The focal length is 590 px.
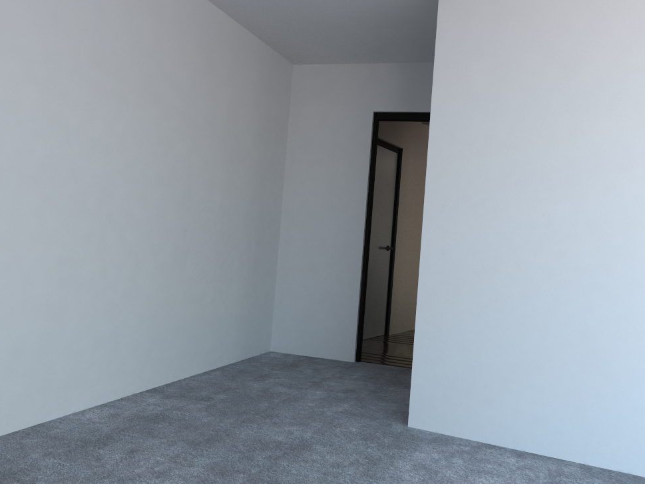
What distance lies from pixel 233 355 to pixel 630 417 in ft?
9.48

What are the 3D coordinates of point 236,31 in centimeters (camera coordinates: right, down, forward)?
(-61, -152, 429)

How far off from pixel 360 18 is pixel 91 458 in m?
3.03

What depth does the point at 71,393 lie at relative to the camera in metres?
3.14

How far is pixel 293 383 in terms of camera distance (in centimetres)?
403

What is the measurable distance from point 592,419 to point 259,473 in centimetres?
155

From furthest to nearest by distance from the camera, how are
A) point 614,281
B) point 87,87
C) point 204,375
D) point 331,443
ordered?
point 204,375 → point 87,87 → point 331,443 → point 614,281

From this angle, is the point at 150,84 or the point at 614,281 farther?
the point at 150,84

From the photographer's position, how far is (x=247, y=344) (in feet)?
15.7

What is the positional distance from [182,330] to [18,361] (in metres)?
1.21

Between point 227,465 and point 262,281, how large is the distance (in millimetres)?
2478

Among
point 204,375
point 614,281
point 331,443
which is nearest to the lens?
point 614,281

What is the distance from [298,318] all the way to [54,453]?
263cm

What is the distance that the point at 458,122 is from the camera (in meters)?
3.08

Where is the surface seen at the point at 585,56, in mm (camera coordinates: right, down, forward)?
(1296, -916, 2756)

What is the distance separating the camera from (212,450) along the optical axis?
8.85 ft

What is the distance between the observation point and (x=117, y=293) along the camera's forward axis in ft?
11.1

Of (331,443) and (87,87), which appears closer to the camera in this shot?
(331,443)

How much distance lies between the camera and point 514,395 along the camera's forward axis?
2.87 meters

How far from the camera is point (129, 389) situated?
354 centimetres

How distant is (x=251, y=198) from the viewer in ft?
15.3

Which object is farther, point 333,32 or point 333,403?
point 333,32

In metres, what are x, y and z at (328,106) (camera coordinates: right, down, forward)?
(0.05, -1.16, 5.02)
